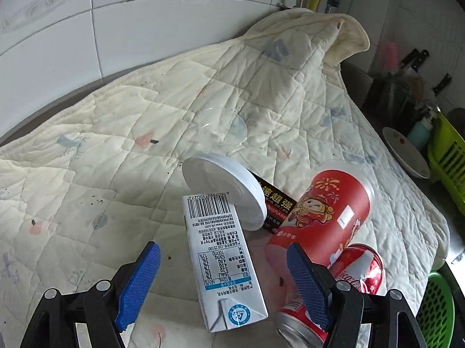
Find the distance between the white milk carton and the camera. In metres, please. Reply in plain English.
0.134 metres.
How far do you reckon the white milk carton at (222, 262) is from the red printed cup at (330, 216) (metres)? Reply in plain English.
~0.095 metres
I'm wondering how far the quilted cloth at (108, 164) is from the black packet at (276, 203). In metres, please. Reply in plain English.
Estimated: 0.226 metres.
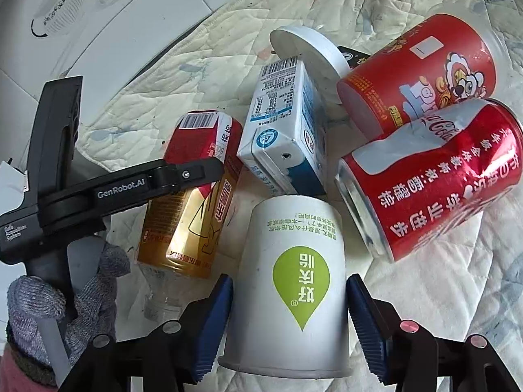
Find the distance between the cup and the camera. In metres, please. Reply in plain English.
0.097 metres.
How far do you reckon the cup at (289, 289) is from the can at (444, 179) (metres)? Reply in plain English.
~0.083 metres
